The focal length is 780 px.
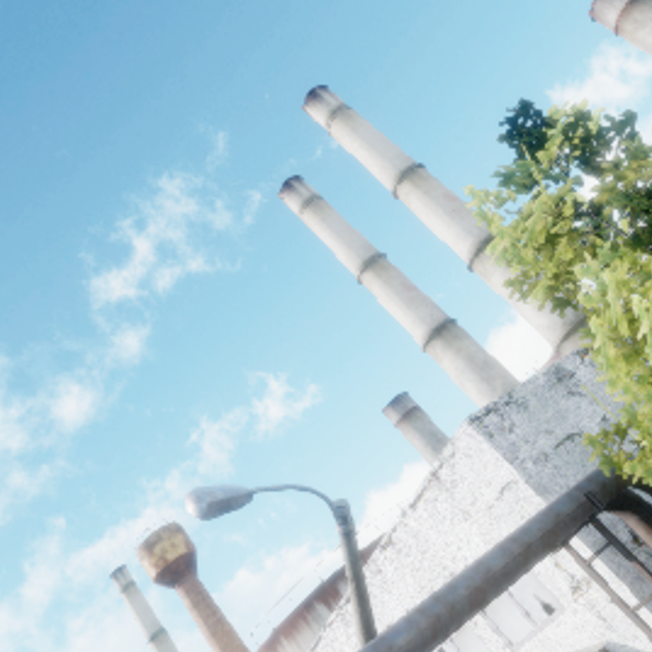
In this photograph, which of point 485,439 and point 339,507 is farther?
point 485,439

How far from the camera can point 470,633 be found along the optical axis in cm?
4281

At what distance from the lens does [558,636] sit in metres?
17.8

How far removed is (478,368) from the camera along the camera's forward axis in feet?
146

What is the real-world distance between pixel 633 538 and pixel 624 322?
22.3 ft

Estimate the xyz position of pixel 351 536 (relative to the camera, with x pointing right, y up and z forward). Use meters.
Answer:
(0.36, -3.20, 12.11)

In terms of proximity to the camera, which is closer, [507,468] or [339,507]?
[339,507]

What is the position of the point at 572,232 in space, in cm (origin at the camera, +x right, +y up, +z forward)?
(393, 154, 1290)

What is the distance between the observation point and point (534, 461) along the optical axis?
1728cm

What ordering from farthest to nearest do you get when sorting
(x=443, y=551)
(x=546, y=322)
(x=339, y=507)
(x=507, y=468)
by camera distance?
(x=546, y=322) → (x=443, y=551) → (x=507, y=468) → (x=339, y=507)

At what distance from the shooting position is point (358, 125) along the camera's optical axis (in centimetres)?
4527

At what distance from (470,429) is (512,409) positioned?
4.02 ft

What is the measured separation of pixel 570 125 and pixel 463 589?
7.39 metres

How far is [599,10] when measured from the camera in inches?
3195

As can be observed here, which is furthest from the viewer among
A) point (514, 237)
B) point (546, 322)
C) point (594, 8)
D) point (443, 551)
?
point (594, 8)

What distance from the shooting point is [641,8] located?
78.4 metres

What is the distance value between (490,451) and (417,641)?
6.40 metres

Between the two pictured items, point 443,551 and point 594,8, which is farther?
point 594,8

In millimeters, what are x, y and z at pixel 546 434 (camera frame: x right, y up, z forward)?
(4835, -2362, 17885)

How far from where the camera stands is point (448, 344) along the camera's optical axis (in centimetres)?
4547

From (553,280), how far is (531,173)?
71.6 inches

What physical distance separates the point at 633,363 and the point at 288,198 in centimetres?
4133

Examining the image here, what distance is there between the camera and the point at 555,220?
13439 millimetres
